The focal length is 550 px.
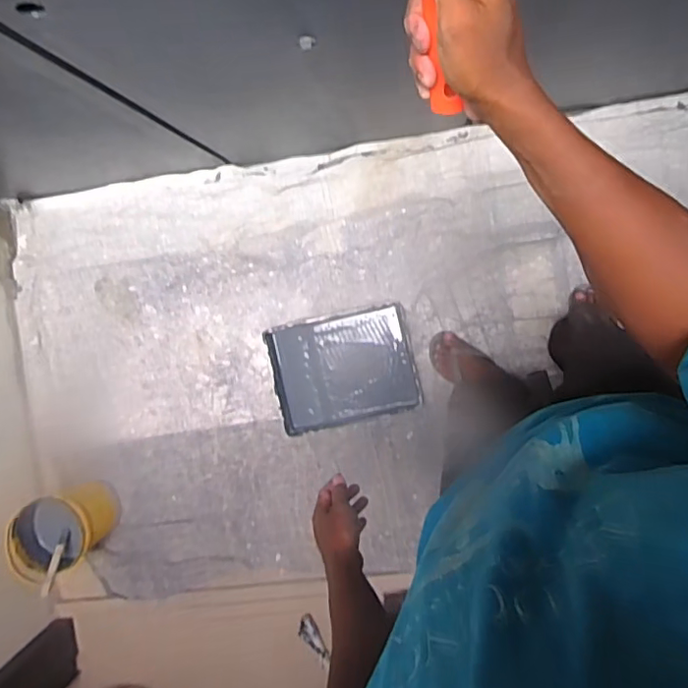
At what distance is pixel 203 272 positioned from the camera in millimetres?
1402

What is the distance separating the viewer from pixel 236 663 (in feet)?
5.42

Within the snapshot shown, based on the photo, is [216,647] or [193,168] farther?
[216,647]

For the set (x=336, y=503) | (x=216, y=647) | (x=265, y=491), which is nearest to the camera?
(x=336, y=503)

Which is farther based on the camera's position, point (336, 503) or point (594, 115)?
point (594, 115)

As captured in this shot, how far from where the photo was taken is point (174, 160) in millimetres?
1328

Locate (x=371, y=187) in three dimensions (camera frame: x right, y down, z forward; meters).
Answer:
(0.069, -0.396, 1.352)

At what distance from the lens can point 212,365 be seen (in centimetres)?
144.7

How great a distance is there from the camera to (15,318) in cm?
149.8

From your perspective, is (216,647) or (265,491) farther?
(216,647)

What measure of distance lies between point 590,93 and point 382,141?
20.66 inches

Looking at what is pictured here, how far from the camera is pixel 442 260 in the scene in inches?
50.76

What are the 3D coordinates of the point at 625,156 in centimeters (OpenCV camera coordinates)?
(70.3, -46.8, 129.8)

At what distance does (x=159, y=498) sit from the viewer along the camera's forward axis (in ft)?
4.90

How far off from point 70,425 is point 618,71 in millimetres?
1639

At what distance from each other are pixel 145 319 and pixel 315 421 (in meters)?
0.51

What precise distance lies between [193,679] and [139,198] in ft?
4.39

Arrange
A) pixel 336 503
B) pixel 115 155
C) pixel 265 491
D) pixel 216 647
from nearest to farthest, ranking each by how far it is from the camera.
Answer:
pixel 336 503 < pixel 115 155 < pixel 265 491 < pixel 216 647

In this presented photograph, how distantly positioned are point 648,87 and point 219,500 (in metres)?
1.45

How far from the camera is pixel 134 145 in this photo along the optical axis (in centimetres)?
124.1

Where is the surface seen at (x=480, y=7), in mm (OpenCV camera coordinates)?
(80, -199, 306)

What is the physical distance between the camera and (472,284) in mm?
1297

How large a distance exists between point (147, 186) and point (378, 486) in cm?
97.3
